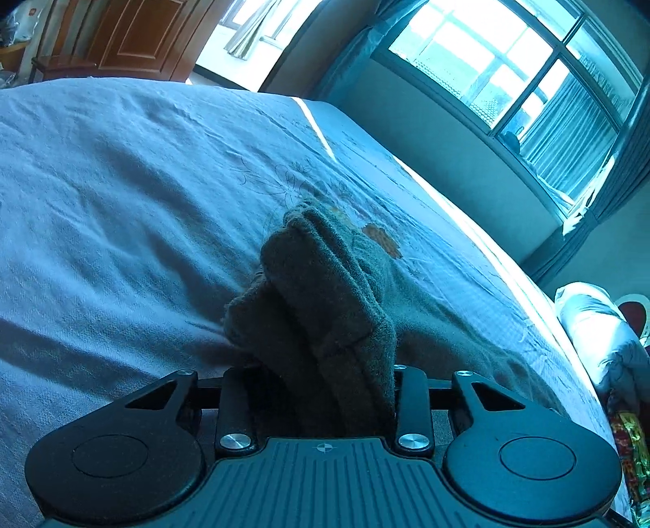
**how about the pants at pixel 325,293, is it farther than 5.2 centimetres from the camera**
yes

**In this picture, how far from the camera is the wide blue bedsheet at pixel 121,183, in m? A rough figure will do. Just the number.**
0.16

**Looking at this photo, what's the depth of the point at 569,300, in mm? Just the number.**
1034

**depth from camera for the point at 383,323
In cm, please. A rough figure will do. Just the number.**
9

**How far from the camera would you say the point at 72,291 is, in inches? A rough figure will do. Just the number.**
4

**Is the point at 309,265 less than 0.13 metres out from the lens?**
yes

